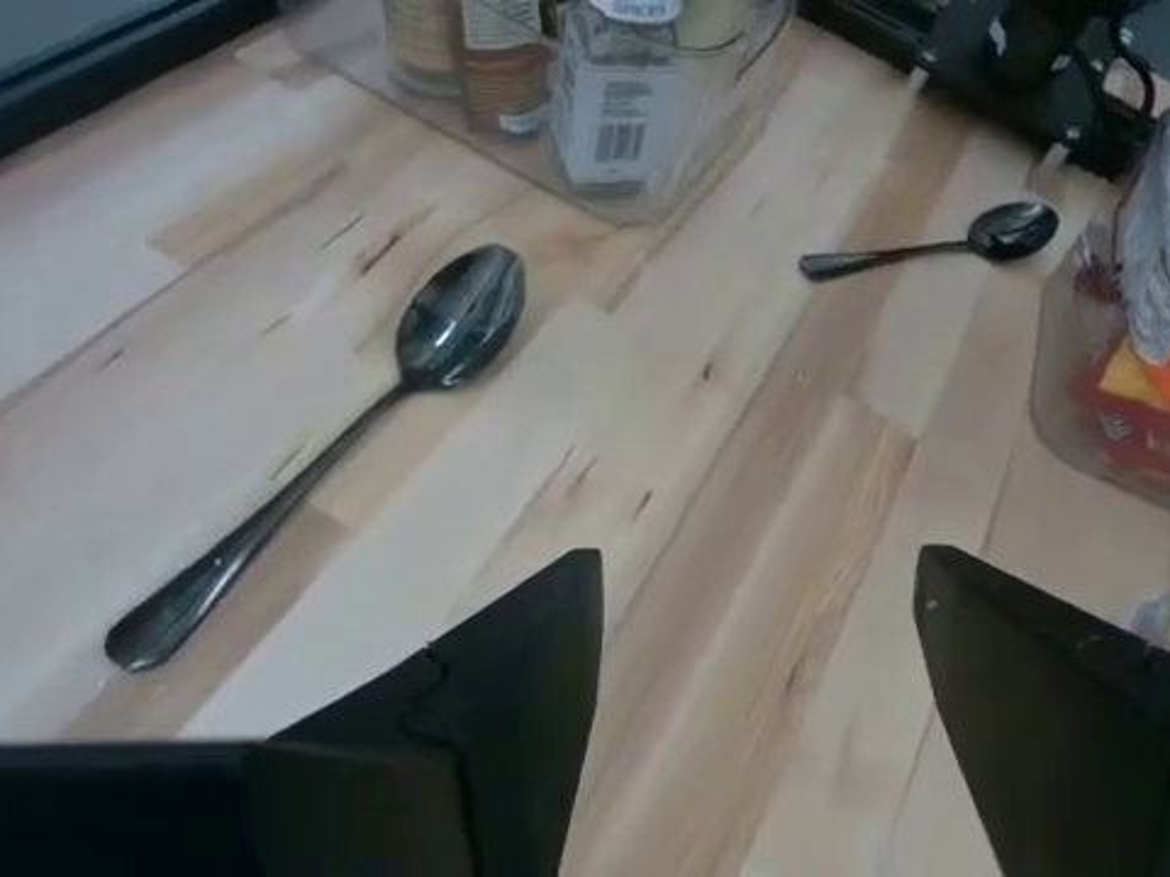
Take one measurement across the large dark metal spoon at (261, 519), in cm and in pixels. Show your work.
Physical span ≈ 20.2 cm
Edge pixels: (118, 663), (520, 261)
Span in pixels = √((520 - 118)² + (663 - 261)²) = 569 px
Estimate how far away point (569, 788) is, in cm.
8.7
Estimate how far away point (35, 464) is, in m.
0.272
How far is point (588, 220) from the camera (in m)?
0.399
